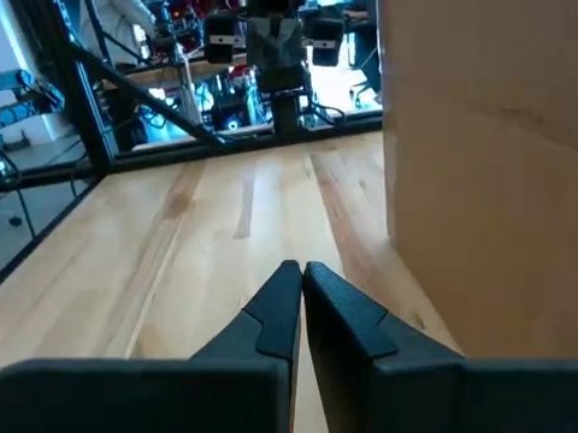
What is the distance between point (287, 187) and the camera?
57.6 centimetres

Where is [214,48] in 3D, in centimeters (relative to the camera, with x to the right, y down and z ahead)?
(-10.0, -22.7, 52.3)

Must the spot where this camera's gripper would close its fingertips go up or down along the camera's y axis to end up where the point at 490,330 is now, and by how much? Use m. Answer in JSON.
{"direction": "down", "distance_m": 0.046}

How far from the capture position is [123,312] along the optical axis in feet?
1.23

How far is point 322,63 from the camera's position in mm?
546

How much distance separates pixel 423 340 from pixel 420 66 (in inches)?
9.00

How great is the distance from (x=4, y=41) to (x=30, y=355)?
413.5 centimetres

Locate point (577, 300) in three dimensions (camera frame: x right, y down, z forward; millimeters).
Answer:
(110, 32, 151)

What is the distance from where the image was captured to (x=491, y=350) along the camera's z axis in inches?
8.99

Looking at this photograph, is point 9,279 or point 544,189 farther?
point 9,279

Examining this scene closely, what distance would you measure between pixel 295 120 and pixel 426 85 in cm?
48.3

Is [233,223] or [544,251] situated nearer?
[544,251]

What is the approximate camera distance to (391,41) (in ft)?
0.95

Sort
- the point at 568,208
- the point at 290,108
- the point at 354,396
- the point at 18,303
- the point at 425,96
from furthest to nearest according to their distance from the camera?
the point at 290,108
the point at 18,303
the point at 425,96
the point at 568,208
the point at 354,396

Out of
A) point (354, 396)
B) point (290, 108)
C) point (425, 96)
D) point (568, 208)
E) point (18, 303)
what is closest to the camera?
point (354, 396)

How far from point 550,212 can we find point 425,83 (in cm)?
12.2

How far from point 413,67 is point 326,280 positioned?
0.22 m

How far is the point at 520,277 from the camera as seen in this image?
18.4cm

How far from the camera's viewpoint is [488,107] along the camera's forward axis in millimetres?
190

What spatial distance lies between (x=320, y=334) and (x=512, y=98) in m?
0.15

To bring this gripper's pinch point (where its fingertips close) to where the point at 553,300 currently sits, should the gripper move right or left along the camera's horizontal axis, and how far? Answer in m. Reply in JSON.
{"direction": "right", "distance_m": 0.102}

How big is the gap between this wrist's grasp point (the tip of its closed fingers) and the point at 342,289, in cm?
2.4

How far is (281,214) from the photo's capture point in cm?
50.2

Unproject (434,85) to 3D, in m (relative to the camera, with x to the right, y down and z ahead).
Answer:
(0.088, -0.079, 0.239)

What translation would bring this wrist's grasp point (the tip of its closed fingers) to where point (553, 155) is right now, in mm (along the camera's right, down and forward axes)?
(96, -43, 45)

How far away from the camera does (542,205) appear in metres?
0.17

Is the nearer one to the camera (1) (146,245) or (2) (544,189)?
(2) (544,189)
